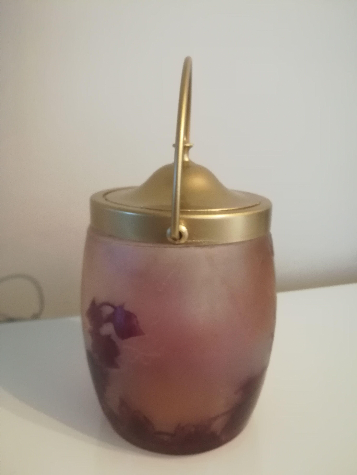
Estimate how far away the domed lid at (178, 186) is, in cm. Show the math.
Opposite edges: (189, 56), (189, 244)
Actual size ≈ 11.4 cm
Size in the image = 244 − 56 = 188 px
Focal length ≈ 360 px
Distance from the camera = focal length × actual size ÷ size in the image = 360 × 11.4 ÷ 188 = 21.8 cm
